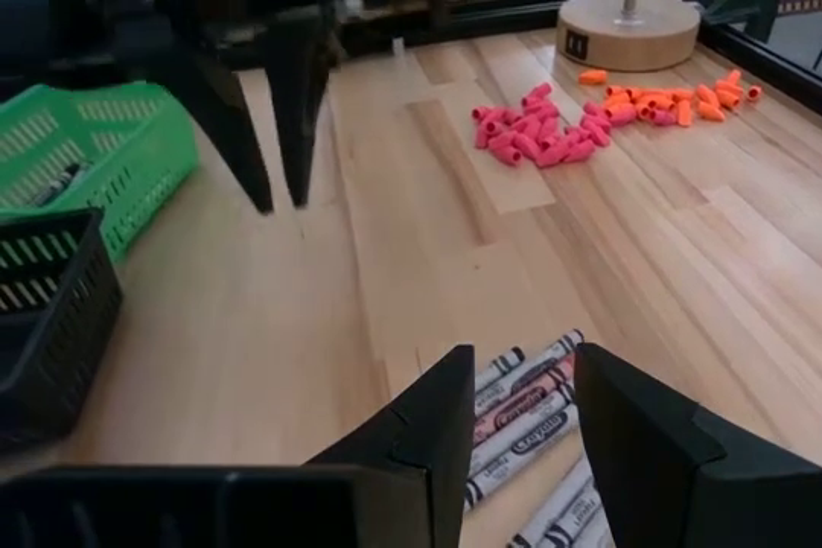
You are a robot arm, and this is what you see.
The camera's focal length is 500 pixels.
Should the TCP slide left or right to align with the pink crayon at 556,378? Right
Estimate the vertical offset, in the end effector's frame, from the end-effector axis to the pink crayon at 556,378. 6.8 cm down
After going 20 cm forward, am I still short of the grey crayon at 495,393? No
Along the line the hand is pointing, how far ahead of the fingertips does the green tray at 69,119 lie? 29.3 cm
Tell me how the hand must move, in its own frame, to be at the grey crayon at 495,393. 0.5 cm left / 7.1 cm down / 9.4 cm forward
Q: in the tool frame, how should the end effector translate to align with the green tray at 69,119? 32.5 cm left / 3.7 cm up
